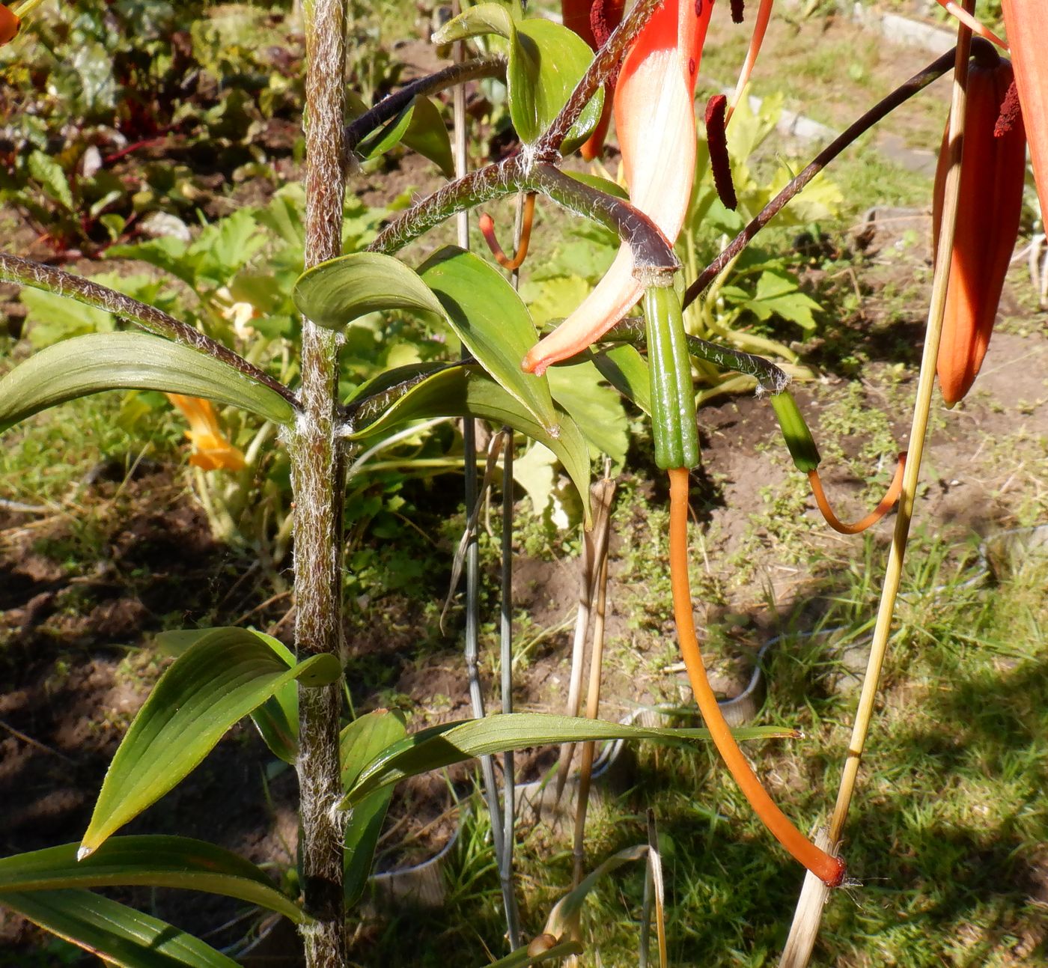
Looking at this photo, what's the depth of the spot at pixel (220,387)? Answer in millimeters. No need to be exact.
229 mm

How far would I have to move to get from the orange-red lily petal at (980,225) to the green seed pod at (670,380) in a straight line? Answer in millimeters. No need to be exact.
81 mm

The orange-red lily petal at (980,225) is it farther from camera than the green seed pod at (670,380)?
yep

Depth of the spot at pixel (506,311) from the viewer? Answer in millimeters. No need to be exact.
210 mm

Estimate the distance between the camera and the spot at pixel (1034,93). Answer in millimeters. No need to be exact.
172 mm

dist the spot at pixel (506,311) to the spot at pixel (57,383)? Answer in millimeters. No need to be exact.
70 mm

